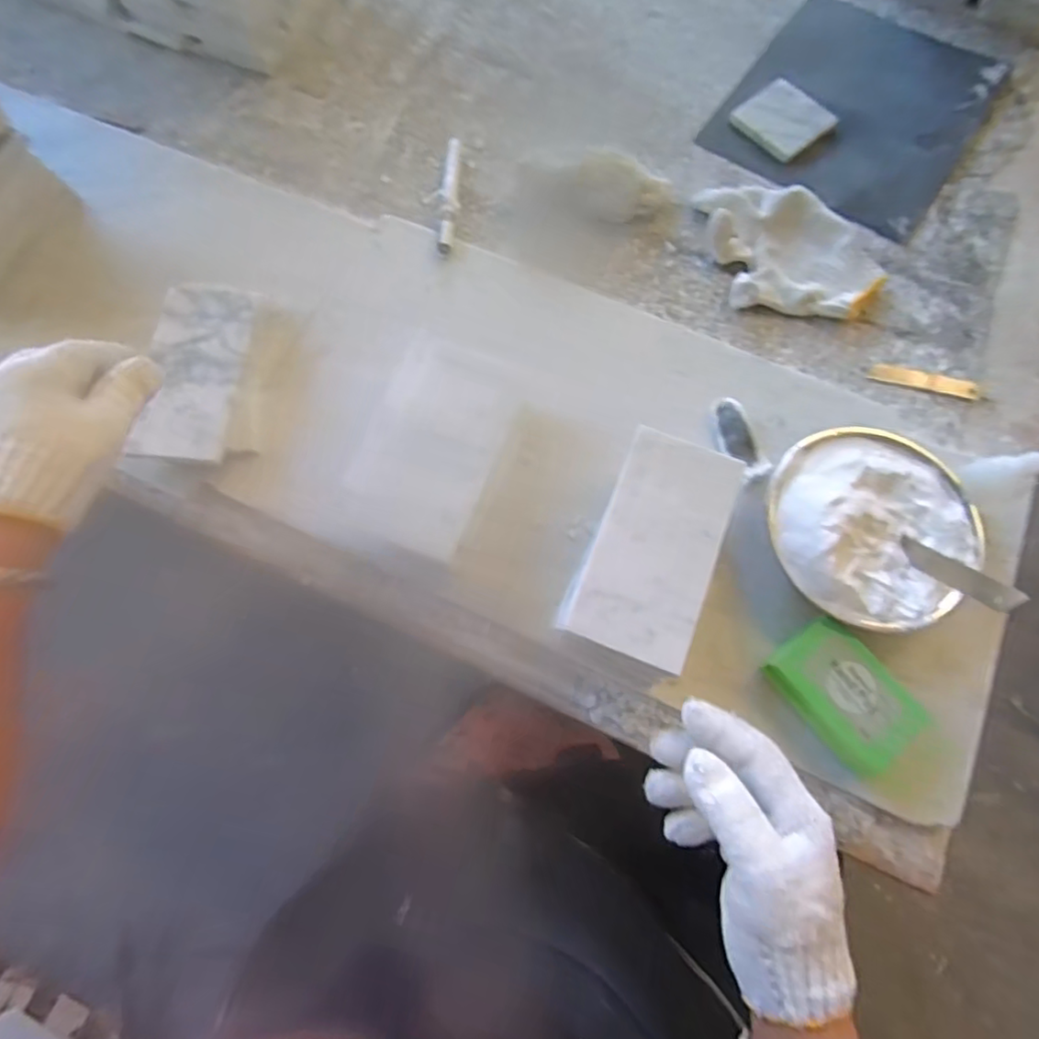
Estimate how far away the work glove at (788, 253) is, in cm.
53.3
